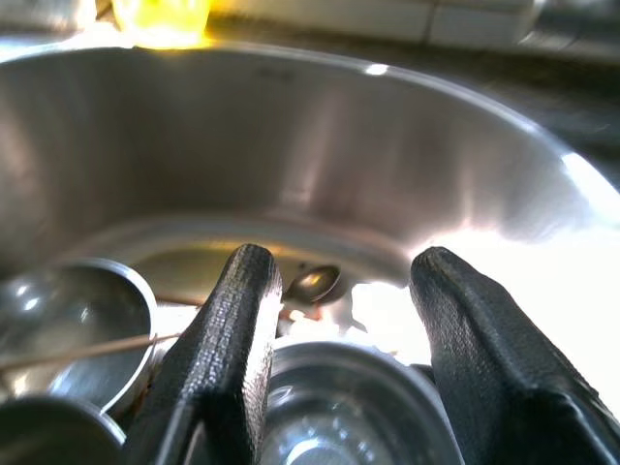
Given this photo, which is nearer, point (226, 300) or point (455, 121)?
point (226, 300)

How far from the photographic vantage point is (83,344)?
31.1 cm

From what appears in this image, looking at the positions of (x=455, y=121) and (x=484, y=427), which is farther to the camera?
(x=455, y=121)

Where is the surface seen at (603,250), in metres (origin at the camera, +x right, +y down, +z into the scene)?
(0.156, 0.011, 0.211)

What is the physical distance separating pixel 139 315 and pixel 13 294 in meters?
0.10

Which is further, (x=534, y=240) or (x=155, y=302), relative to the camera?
(x=155, y=302)

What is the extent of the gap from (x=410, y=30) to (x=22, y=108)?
0.32m

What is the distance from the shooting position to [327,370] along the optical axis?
0.874ft

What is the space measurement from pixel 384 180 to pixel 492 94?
114 mm

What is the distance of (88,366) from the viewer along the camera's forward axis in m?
0.30

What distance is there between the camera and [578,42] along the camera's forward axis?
8.60 inches

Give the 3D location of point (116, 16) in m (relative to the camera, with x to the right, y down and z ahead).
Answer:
(-0.164, -0.178, 0.328)

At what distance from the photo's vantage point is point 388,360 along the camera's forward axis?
26.3 centimetres

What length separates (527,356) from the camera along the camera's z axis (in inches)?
2.37

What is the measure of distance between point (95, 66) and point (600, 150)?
0.38 metres

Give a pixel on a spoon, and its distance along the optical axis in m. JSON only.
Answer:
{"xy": [314, 285], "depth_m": 0.399}

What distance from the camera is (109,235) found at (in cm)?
38.8

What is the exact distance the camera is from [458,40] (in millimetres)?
343
